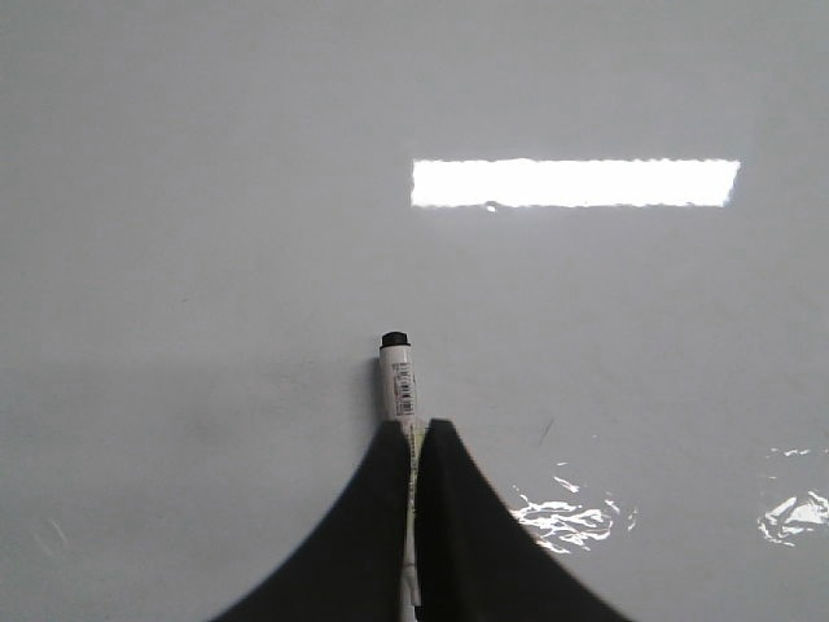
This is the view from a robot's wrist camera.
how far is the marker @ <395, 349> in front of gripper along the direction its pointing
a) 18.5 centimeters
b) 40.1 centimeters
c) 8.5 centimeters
a
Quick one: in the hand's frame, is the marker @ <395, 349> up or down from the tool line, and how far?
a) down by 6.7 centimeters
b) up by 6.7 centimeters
a
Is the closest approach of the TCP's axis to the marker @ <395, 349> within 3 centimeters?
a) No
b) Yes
a
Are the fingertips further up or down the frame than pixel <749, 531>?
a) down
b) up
b
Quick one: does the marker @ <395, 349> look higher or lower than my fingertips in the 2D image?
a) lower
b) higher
b
